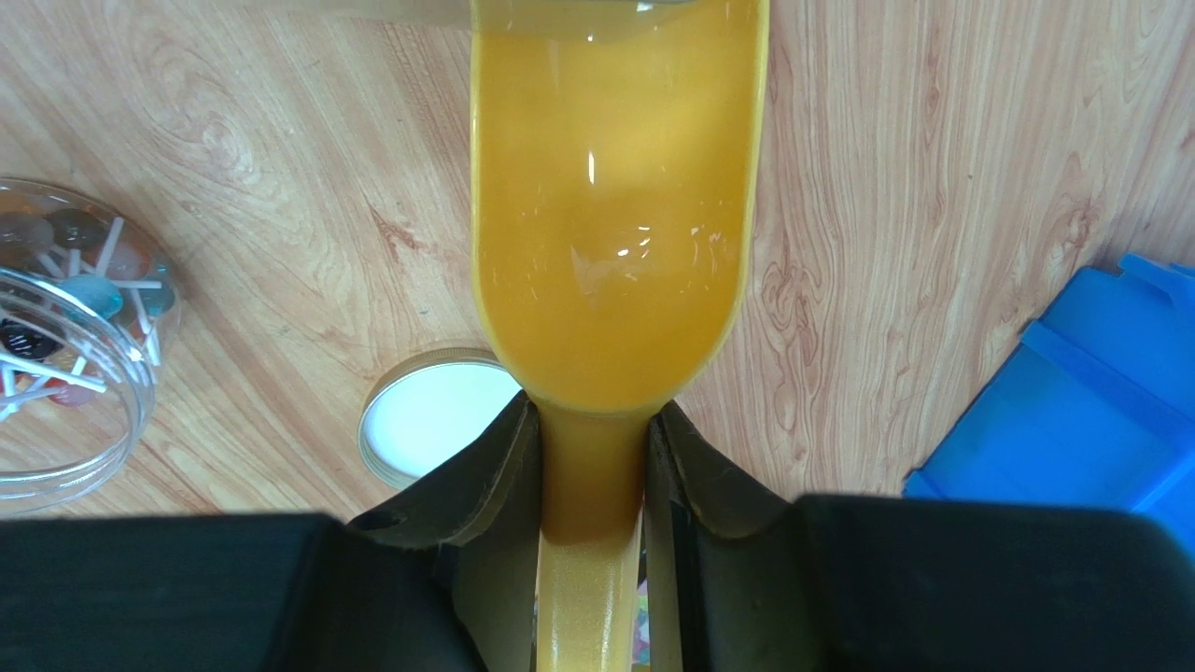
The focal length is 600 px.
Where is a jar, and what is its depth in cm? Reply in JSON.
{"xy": [89, 287], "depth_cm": 17.2}
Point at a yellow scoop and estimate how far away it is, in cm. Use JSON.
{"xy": [616, 110], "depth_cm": 10.9}
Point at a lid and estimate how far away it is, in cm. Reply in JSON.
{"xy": [442, 395], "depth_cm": 27.9}
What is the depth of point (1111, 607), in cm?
3.0
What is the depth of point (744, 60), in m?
0.11
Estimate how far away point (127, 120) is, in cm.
18.6
